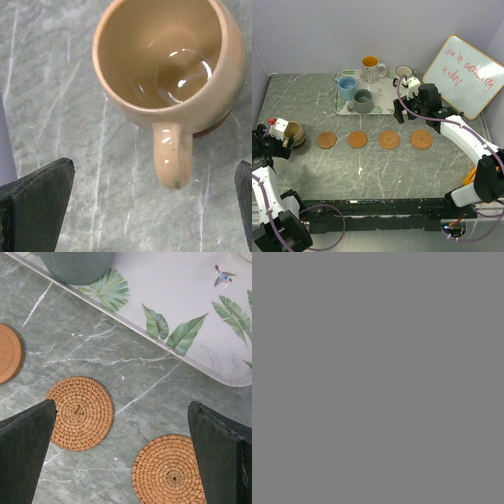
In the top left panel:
Can you tell how far the tan cup at x=169, y=49 is from the camera?
Options: 9.8 inches | 14.4 inches | 4.5 inches | 6.6 inches

9.8 inches

The spot at pixel x=59, y=131 and the spot at pixel x=176, y=113: which is further from the camera?
Options: the spot at pixel x=59, y=131 | the spot at pixel x=176, y=113

the spot at pixel x=59, y=131

Which of the spot at pixel x=72, y=124 and the spot at pixel x=245, y=139 is at the greater distance from the camera?
Options: the spot at pixel x=245, y=139 | the spot at pixel x=72, y=124

the spot at pixel x=72, y=124

I need to know: is the spot at pixel x=242, y=165 nearer the camera than the spot at pixel x=129, y=121 is?
Options: No | Yes

Yes

If I'm looking through this camera, how far away is the spot at pixel x=210, y=210?
Options: 25.3 inches | 41.7 inches | 15.3 inches | 9.2 inches

9.2 inches

Judging from the image, how far is the tan cup at x=169, y=49 from the spot at pixel x=242, y=165?
Options: 2.8 inches | 5.8 inches | 0.7 inches | 1.4 inches

5.8 inches

What is the true 3D distance from the spot at pixel x=210, y=210 to the spot at pixel x=129, y=121?
Options: 2.3 inches | 4.3 inches

4.3 inches

